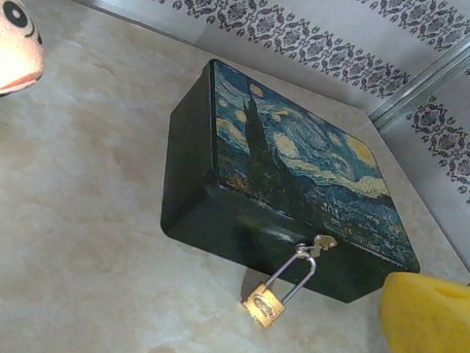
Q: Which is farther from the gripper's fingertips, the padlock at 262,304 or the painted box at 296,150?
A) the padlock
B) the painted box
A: B
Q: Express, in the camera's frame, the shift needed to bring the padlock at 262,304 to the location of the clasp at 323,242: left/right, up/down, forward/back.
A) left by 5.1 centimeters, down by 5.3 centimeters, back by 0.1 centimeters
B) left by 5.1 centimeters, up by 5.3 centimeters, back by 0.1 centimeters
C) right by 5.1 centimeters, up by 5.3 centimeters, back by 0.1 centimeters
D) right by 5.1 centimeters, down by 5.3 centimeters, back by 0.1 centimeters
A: C
